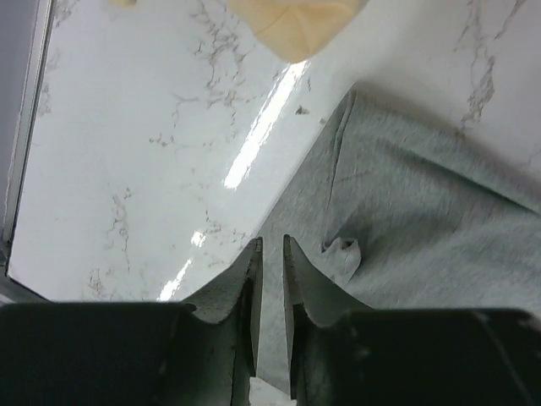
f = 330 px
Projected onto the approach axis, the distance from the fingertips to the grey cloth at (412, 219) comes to 5.1 cm.
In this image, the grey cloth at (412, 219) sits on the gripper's right.
